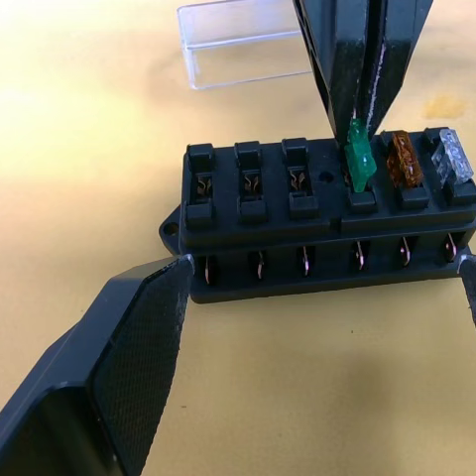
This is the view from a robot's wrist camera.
Question: how big is the green fuse at (361,163) lengthwise
Answer in cm.
Answer: 1.9

